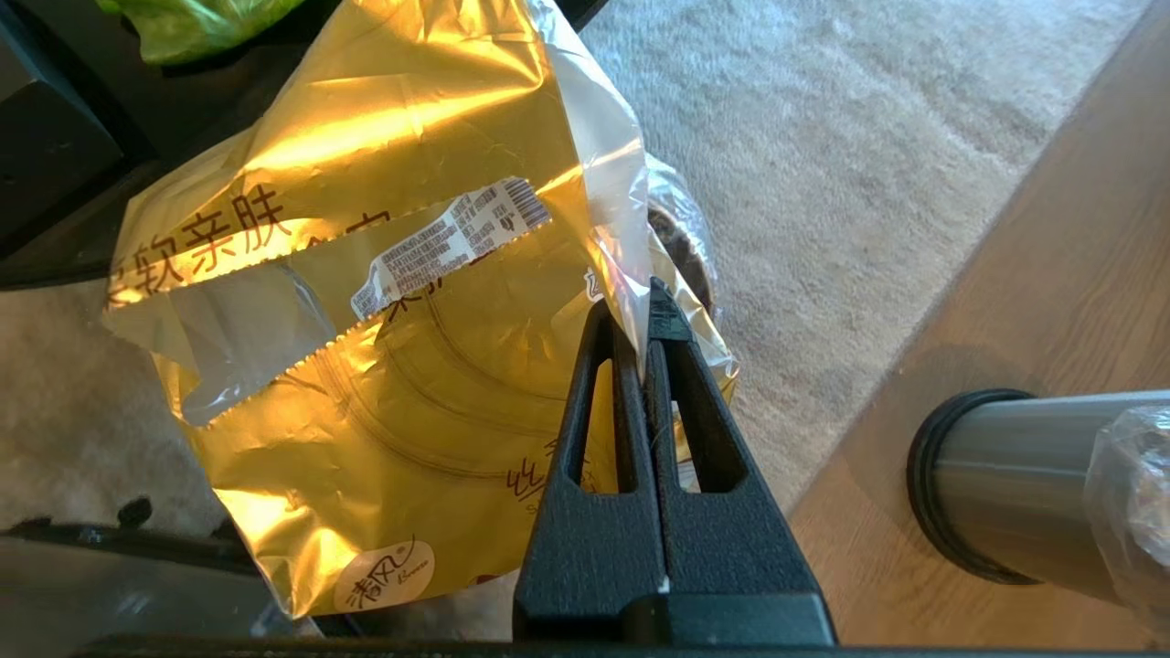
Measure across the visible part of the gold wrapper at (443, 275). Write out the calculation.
Actual size ~ 11.8 cm
Opposite edges: (186, 433), (642, 153)
Apparent size = sqrt((642 - 186)**2 + (433 - 153)**2) = 535 px
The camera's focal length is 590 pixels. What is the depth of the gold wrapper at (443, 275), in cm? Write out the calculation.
Depth = focal length * actual size / apparent size = 590 * 11.8 / 535 = 13.0 cm
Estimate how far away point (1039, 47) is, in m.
0.812
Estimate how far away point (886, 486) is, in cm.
72.4
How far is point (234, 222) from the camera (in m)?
0.113
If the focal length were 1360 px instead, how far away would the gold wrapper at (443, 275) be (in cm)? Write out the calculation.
Depth = focal length * actual size / apparent size = 1360 * 11.8 / 535 = 30.0 cm
